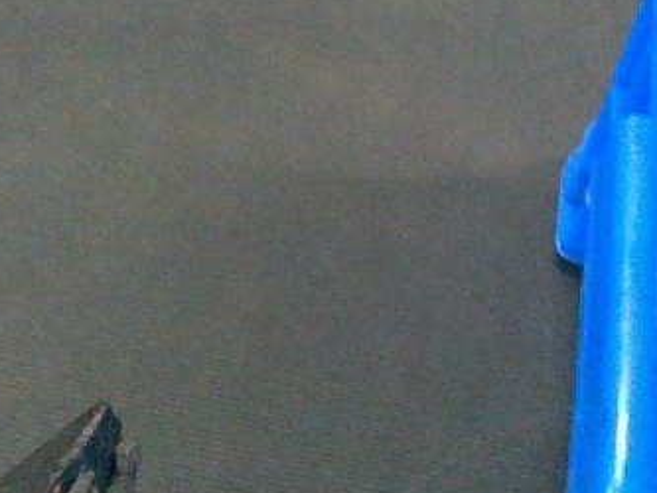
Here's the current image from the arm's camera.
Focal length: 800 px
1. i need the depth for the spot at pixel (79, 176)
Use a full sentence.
The camera sees the spot at pixel (79, 176) at a depth of 14.7 in.
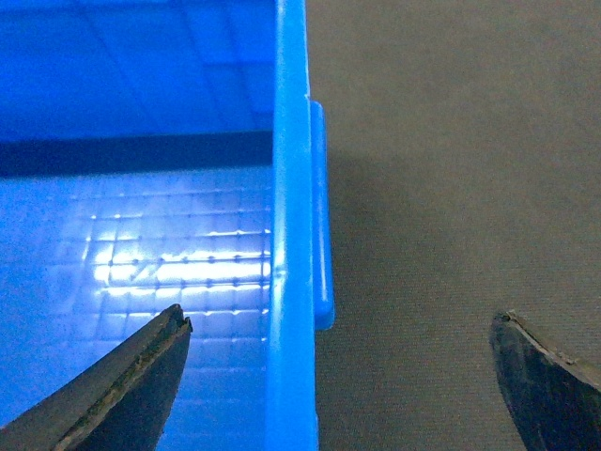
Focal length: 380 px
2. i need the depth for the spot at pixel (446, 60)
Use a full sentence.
The camera sees the spot at pixel (446, 60) at a depth of 16.0 in.
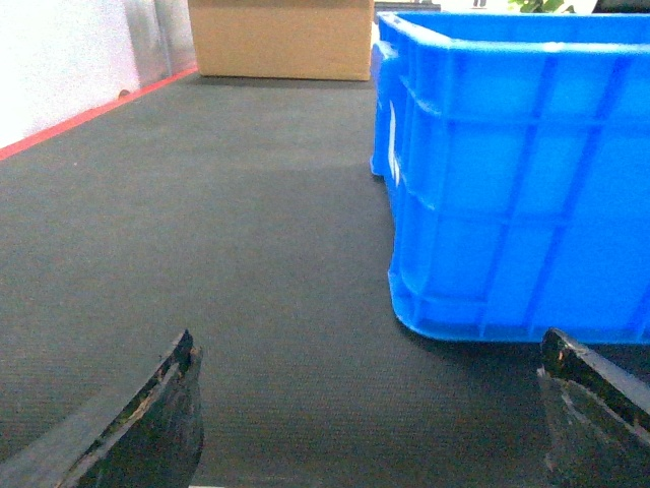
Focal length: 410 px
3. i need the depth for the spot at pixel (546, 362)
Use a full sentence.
The camera sees the spot at pixel (546, 362) at a depth of 3.7 in.
